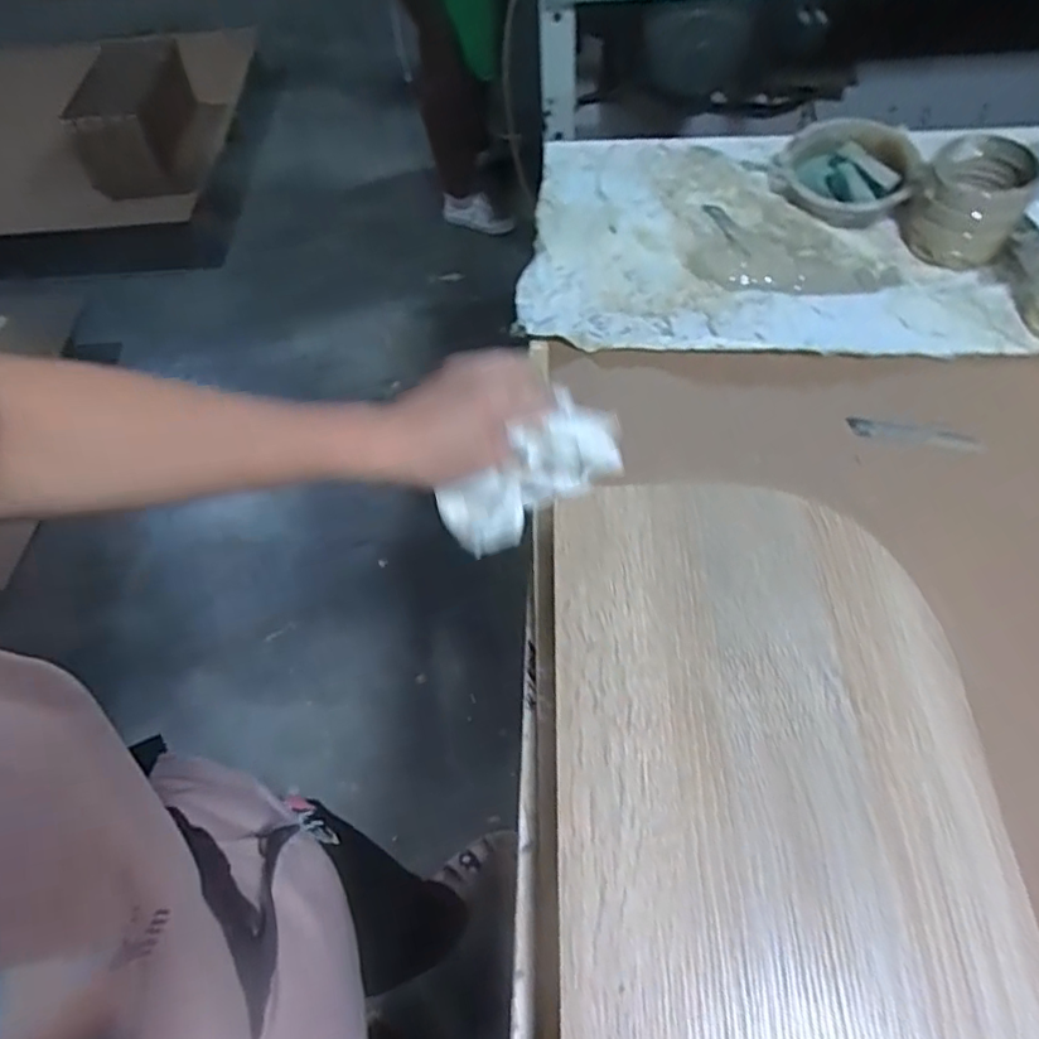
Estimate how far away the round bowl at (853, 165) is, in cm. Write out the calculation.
Endpoints: (769, 171), (920, 171)
Real span: about 15.0 cm
Span in the image = 920 - 769 = 151 px
Focal length: about 720 px
Distance from the camera = focal length * real span / span in the image = 720 * 15.0 / 151 = 71.5 cm
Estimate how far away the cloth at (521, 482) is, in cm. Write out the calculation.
Endpoints: (459, 544), (611, 417)
Real span: about 13.5 cm
Span in the image = sqrt((611 - 459)^2 + (544 - 417)^2) = 198 px
Distance from the camera = focal length * real span / span in the image = 720 * 13.5 / 198 = 49.1 cm
